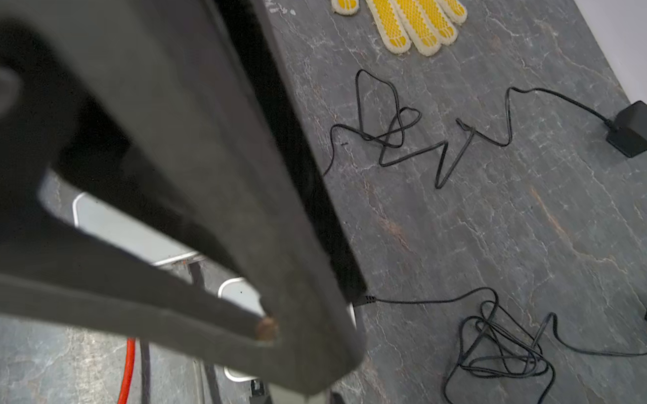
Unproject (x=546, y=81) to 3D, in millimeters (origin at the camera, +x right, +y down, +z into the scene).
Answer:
(270, -136, 437)

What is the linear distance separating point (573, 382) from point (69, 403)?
0.415 m

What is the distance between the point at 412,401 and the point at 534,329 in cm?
13.7

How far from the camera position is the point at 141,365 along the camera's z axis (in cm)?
23.5

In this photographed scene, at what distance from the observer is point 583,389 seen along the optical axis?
307 mm

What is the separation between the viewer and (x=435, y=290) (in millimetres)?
309

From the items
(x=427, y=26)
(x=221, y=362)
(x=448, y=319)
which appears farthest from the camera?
(x=427, y=26)

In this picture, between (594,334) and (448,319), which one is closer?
(448,319)

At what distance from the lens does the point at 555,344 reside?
0.317 m

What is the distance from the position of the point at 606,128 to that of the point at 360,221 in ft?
1.111

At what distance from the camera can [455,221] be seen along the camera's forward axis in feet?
1.115

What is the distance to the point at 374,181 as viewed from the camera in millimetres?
335

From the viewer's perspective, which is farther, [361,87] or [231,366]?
[361,87]

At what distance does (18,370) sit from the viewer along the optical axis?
217 mm

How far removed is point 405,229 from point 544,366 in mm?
167

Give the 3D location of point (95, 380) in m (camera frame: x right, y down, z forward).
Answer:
(-0.168, 0.123, 0.225)

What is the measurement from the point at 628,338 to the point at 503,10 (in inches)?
15.12

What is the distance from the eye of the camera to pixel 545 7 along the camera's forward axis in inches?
19.22

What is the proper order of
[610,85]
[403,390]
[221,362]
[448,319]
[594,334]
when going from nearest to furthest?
[221,362] → [403,390] → [448,319] → [594,334] → [610,85]

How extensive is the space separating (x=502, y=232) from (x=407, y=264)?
110 millimetres

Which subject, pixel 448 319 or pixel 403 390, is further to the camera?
pixel 448 319

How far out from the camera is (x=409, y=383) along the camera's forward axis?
10.81 inches

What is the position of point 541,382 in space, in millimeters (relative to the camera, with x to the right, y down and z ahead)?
(191, 150, 301)
